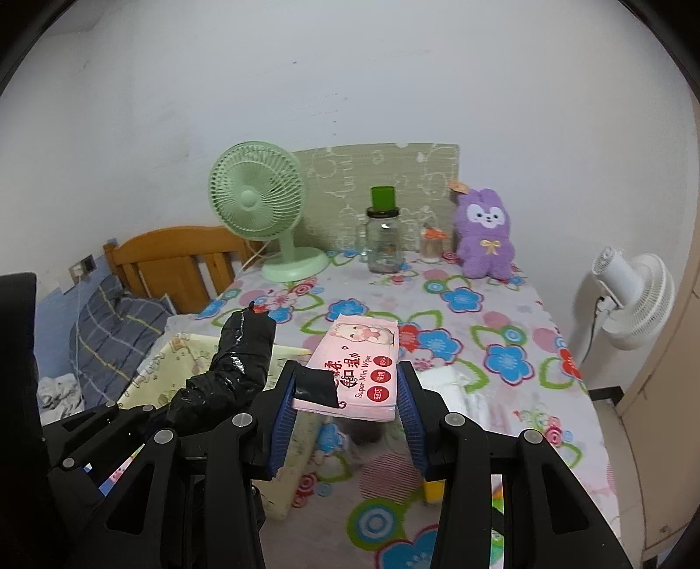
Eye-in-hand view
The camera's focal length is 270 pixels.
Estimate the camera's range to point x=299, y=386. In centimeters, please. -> 10.1 cm, roughly.
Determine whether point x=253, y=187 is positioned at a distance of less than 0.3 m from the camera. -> no
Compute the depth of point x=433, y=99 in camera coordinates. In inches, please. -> 18.8 in from the camera.
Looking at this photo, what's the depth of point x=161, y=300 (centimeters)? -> About 92.1 cm from the camera.
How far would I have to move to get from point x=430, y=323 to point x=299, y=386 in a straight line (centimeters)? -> About 36.3 cm apart.
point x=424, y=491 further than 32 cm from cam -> no
